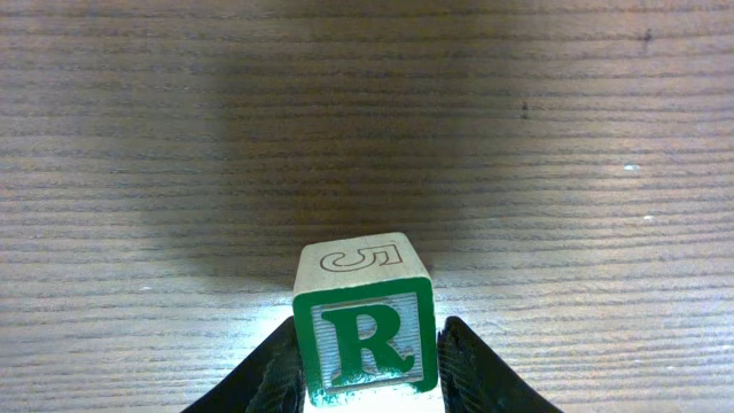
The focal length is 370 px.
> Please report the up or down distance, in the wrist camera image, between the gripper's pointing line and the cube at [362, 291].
0.8 in up
